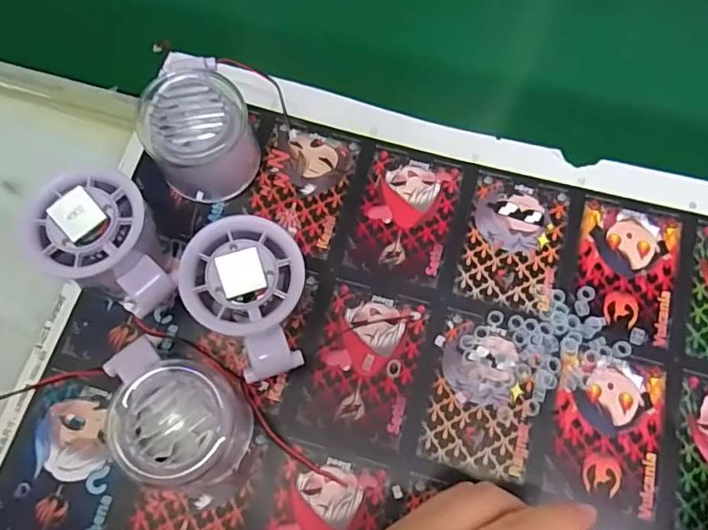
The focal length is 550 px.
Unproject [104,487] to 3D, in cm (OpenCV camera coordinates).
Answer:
(-12.9, 11.6, 28.7)

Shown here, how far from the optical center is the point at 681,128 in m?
0.659

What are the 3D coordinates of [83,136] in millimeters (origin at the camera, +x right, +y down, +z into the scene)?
(-172, -82, 351)

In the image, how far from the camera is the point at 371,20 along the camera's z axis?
0.740m

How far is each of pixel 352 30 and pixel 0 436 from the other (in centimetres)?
62.7

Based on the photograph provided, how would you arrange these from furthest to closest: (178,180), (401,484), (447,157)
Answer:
1. (447,157)
2. (178,180)
3. (401,484)

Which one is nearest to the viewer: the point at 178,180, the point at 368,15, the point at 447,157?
the point at 178,180

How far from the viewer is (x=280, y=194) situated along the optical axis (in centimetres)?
33.8

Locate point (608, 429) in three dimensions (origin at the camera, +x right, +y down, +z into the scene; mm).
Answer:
(137, 89, 295)

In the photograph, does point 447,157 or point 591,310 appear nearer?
point 591,310

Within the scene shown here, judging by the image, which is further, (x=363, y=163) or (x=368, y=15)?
(x=368, y=15)

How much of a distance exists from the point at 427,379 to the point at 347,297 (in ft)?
0.214

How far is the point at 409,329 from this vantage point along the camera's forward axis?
313 mm

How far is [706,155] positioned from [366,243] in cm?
52.7

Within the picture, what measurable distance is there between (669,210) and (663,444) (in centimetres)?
13.7

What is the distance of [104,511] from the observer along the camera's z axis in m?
0.283

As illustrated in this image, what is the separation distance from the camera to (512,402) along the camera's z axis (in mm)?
300

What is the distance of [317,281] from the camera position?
325 millimetres

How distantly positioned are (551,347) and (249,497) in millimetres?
182

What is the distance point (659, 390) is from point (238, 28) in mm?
572

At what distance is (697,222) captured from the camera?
12.95 inches

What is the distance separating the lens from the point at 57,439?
0.952ft
